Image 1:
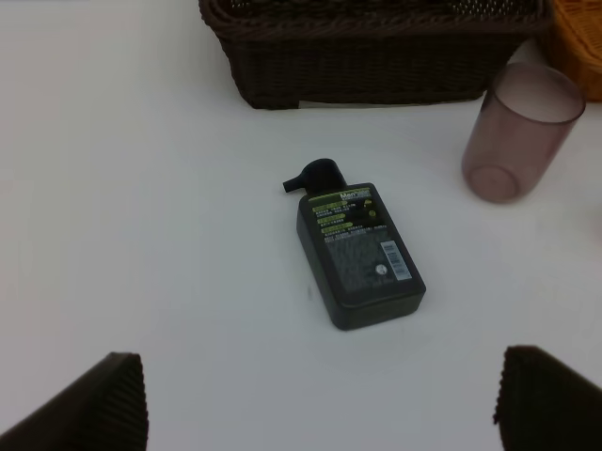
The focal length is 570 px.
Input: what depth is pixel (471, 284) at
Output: 43.1 centimetres.
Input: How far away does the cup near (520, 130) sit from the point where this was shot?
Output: 41.0 centimetres.
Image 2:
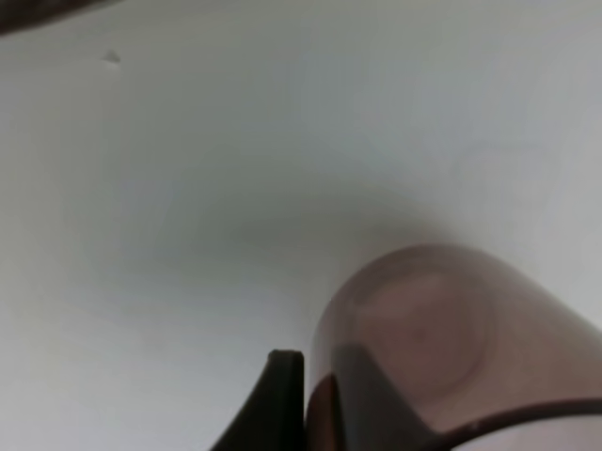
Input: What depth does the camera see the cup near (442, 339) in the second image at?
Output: 14.8 centimetres.
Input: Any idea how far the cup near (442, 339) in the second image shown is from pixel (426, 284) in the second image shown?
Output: 1.5 centimetres.
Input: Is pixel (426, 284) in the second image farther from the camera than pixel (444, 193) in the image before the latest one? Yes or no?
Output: No.
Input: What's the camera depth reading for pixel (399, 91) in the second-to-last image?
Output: 52.8 centimetres.
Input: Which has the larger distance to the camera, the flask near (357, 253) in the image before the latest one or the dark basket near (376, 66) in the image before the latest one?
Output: The dark basket.
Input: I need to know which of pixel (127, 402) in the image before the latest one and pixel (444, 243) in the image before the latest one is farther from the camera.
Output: Pixel (444, 243) in the image before the latest one.
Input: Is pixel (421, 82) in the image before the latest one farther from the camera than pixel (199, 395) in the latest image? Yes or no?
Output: Yes.
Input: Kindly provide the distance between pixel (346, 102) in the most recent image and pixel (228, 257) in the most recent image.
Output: 4.6 centimetres.
